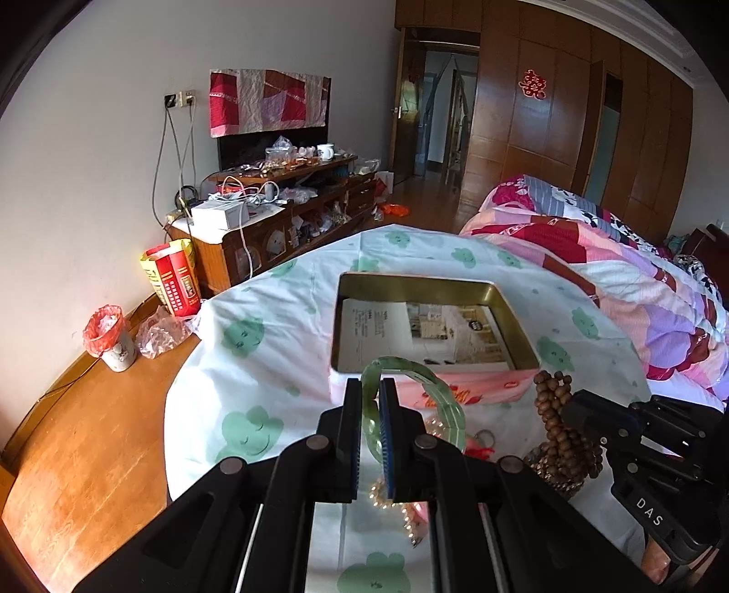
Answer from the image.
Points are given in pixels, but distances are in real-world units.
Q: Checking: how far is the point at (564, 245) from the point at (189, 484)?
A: Around 97.6 cm, point to point.
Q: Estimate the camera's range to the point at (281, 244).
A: Roughly 132.4 cm from the viewpoint.
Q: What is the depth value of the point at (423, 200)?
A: 285.6 cm.
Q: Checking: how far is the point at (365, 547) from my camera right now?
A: I'd say 13.6 cm.
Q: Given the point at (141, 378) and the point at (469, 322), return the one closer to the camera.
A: The closer one is the point at (469, 322).
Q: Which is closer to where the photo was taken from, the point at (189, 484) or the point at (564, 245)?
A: The point at (189, 484), it seems.
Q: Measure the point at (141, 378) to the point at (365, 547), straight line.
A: approx 116.0 cm
